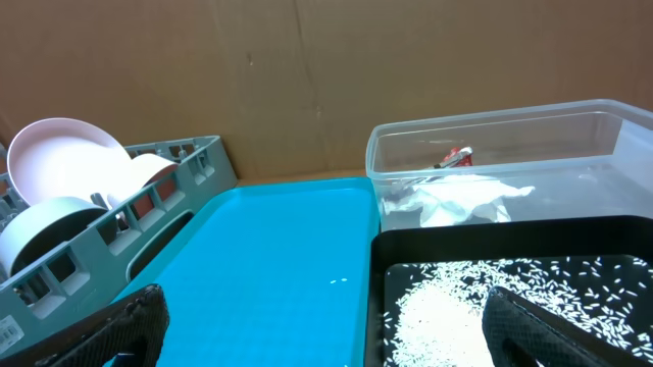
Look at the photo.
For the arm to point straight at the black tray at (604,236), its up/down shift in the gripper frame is 10.9 cm down.
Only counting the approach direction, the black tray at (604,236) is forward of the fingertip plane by 20.0 cm.
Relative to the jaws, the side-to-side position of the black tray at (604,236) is 27.3 cm to the right.
